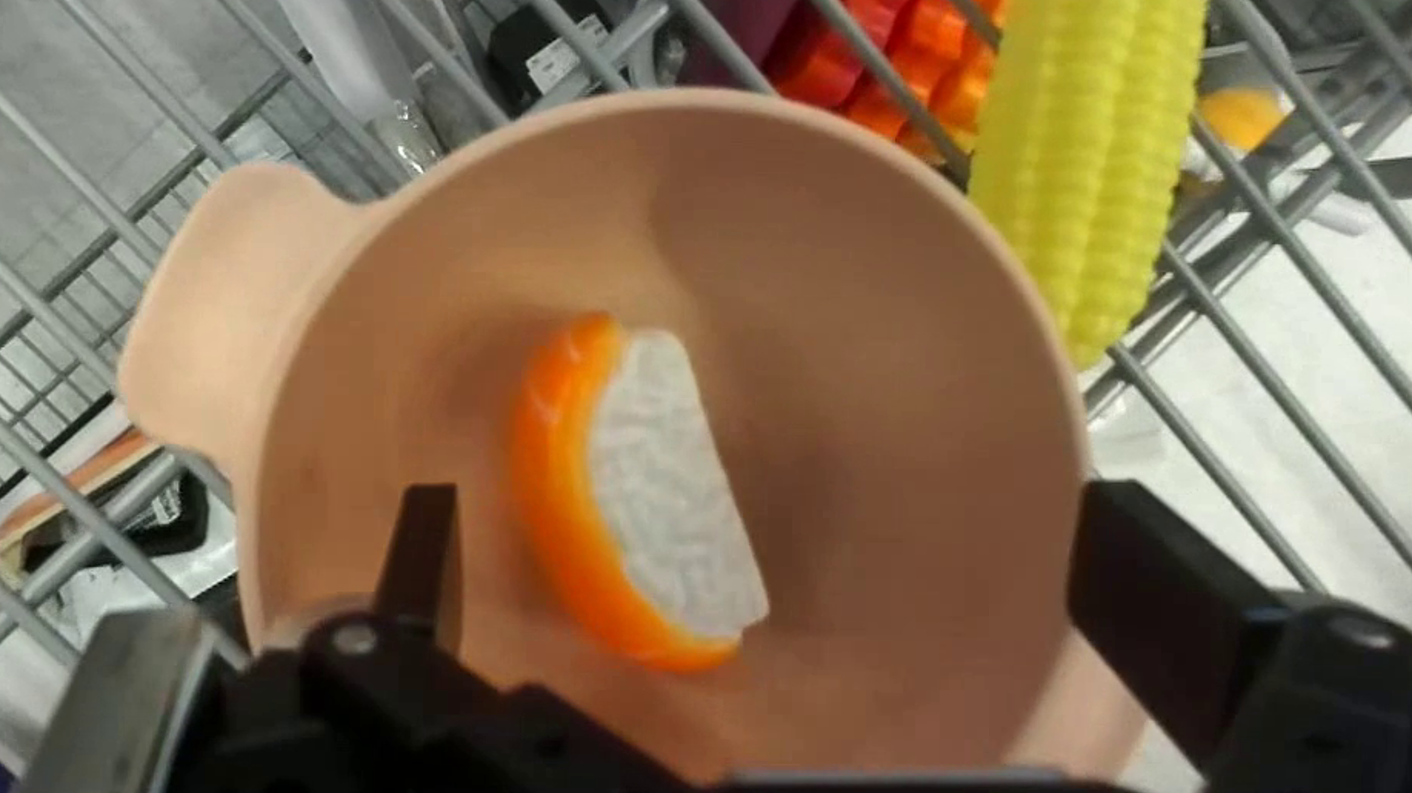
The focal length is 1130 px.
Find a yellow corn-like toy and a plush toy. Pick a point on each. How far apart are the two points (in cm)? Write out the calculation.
Yellow corn-like toy: at (1094, 83), depth ≈ 18.8 cm
Plush toy: at (640, 515), depth ≈ 19.3 cm
Difference in the image plane ≈ 10.5 cm
Depth difference = 19.3 − 18.8 = 0.5 cm
Total distance = √(difference in the image plane² + depth difference²) = √(10.5² + 0.5²) = 10.5 cm
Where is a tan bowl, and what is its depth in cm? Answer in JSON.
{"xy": [895, 301], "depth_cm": 18.0}
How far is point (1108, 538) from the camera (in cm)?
15.1
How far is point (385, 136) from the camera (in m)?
0.74
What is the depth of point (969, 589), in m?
0.18
